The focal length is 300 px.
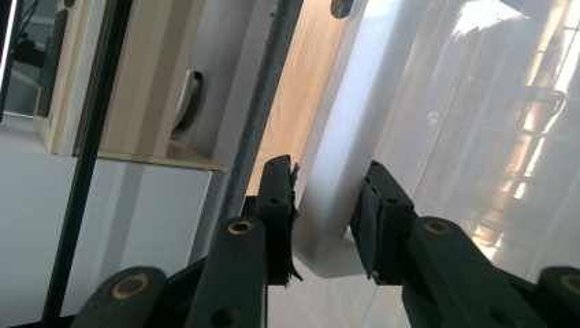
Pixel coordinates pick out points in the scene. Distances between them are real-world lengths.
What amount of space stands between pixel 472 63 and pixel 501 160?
100mm

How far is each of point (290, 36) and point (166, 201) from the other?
961mm

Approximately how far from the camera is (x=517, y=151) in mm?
259

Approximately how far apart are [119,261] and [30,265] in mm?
306

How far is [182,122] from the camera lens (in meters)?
1.95

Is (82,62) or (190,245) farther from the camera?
(190,245)

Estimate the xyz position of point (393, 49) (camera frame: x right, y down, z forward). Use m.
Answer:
(0.031, -0.034, 0.090)

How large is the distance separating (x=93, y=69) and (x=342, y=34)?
1045mm

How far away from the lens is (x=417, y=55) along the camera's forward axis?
332 millimetres

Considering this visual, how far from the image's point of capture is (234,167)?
59.77 inches

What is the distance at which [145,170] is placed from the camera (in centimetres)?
129.3

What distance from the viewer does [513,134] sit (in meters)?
0.26

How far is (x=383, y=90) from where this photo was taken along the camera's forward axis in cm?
9.2

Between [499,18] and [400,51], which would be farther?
[499,18]

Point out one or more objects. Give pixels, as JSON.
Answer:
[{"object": "clear plastic box", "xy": [479, 103]}]

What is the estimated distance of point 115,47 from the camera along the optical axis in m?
0.84

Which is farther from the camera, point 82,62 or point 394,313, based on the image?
point 82,62

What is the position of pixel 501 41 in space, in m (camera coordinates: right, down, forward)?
(0.198, -0.115, 0.277)
